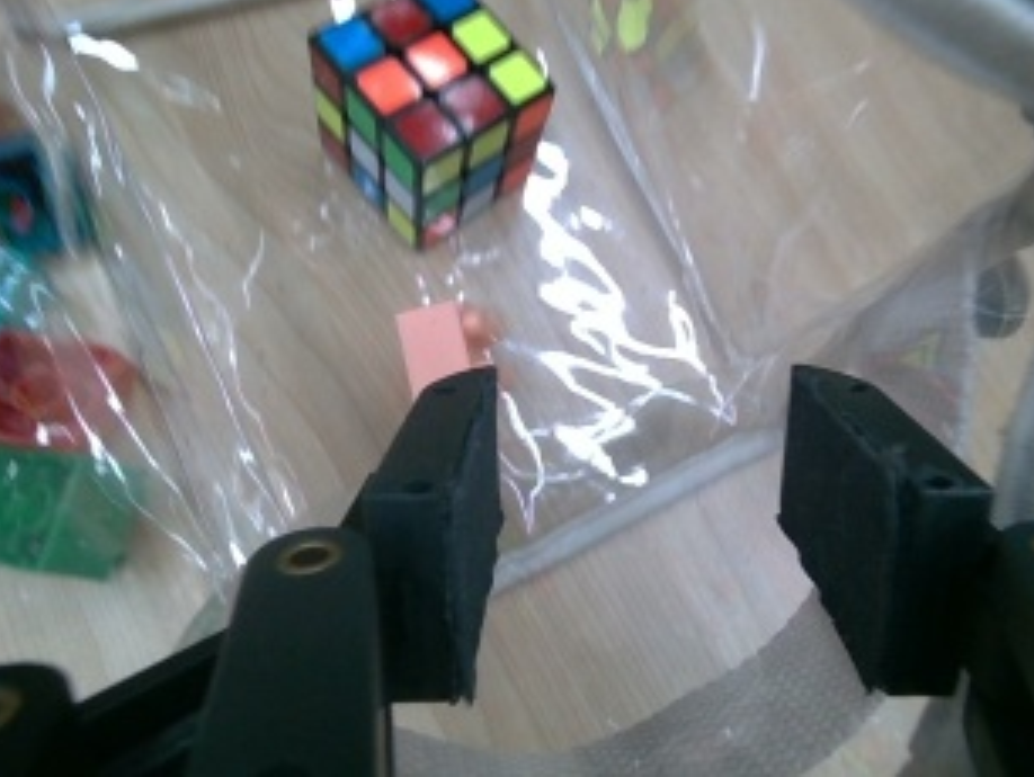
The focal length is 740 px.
Which of the multicoloured puzzle cube at [434, 89] or the green block at [48, 505] sits with a smaller gap to the image's lower border?
the green block
If you cut out the multicoloured puzzle cube at [434, 89] and the green block at [48, 505] and pasted them in a row reversing their left-to-right order, which would be leftmost, the multicoloured puzzle cube at [434, 89] or the green block at [48, 505]?
the multicoloured puzzle cube
From the viewpoint of someone looking back toward the camera, is the multicoloured puzzle cube at [434, 89] right of the green block at [48, 505]?
no
